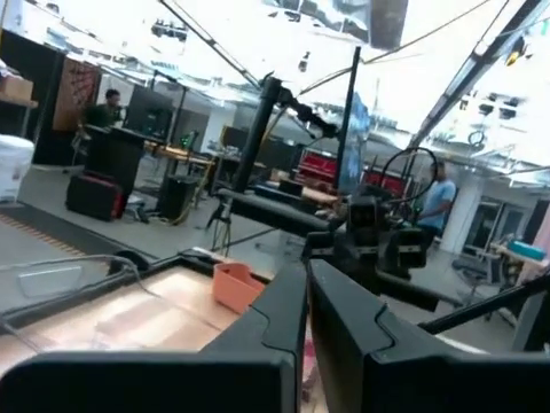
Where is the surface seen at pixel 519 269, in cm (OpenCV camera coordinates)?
(210.4, 53.7, 317.0)

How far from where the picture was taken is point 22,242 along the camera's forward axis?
2938 millimetres

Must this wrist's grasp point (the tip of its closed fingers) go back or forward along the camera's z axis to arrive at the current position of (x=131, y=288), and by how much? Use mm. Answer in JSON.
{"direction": "forward", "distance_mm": 529}

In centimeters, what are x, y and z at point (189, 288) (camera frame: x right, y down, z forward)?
(-16.5, 15.8, 71.4)

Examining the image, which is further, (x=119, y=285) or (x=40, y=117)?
(x=40, y=117)

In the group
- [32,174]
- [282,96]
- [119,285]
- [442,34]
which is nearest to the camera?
[119,285]

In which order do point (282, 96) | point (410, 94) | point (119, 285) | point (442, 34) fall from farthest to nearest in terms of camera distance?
point (410, 94) → point (442, 34) → point (282, 96) → point (119, 285)

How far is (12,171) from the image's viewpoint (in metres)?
3.55

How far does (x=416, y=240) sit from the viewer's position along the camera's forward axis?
0.59 meters

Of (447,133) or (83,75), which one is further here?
(83,75)

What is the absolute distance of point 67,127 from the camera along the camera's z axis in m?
4.93

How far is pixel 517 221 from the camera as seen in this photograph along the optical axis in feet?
14.15

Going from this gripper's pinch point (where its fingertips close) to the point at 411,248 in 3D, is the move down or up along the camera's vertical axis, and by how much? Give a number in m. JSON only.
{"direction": "down", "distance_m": 0.046}

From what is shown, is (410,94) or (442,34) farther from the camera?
(410,94)

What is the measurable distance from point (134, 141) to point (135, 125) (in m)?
0.34

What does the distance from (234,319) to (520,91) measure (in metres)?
4.79

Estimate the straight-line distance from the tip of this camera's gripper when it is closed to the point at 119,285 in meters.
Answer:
0.59

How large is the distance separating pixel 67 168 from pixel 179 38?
241.2 cm

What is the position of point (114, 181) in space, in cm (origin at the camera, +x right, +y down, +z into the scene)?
(-184.4, -28.2, 423.6)

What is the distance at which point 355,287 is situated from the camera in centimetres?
8.5

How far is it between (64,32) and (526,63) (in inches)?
227.70

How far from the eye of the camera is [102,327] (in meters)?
0.49

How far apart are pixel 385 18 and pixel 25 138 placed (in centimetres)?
401.4

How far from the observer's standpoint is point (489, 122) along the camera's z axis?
14.307ft

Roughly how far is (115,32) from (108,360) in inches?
239.43

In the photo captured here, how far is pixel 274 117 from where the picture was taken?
1287 mm

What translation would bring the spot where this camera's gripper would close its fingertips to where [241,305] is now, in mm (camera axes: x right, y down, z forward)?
(-70, 156, 549)
